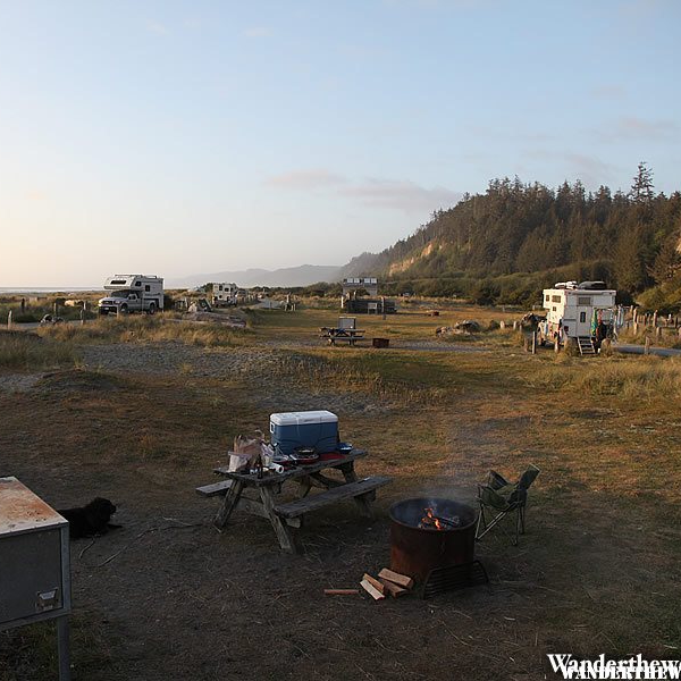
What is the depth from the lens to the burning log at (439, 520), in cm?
586.7
